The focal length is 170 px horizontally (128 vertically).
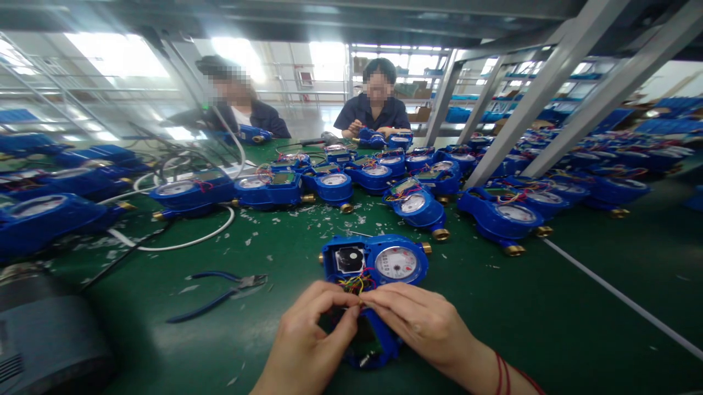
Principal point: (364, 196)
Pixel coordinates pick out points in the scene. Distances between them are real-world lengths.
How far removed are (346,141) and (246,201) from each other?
0.728 metres

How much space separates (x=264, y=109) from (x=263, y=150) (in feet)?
1.591

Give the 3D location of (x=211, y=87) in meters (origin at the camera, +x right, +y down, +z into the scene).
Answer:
(-0.736, -0.695, 0.815)

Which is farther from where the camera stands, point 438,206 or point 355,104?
point 355,104

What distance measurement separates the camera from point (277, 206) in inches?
18.07

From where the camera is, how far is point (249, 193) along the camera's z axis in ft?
1.242

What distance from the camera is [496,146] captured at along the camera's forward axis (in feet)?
1.205

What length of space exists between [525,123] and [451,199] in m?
0.256

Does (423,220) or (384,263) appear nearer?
(384,263)

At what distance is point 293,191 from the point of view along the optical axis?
386 mm

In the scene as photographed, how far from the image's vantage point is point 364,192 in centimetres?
52.3

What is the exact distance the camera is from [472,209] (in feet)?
1.223

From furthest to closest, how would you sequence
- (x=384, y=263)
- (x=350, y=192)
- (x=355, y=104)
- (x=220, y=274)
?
(x=355, y=104) → (x=350, y=192) → (x=220, y=274) → (x=384, y=263)

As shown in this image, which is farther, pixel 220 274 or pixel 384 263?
pixel 220 274

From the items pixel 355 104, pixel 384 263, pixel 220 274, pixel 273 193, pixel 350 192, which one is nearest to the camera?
pixel 384 263

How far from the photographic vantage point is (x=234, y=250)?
339mm

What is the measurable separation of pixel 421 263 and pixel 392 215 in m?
0.210

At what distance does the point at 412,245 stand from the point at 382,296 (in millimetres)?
92

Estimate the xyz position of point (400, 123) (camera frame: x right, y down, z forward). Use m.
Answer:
(0.236, -0.628, 1.106)

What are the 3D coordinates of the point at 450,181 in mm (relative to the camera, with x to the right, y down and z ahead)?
(217, -49, 425)

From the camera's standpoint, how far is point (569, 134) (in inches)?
14.33

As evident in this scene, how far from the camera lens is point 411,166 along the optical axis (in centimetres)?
52.4

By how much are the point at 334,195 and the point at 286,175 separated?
0.416ft
